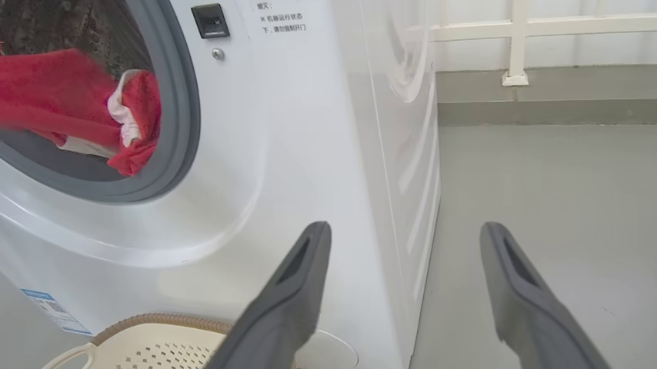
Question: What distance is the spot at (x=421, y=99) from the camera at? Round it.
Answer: 48 centimeters

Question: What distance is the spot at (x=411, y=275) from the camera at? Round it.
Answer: 45 centimeters

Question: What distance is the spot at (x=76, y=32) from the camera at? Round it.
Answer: 62 centimeters

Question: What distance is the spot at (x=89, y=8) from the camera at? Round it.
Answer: 65 centimeters

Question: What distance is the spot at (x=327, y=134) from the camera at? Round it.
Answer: 27 centimeters

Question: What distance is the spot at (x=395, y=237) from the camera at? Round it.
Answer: 37 centimeters

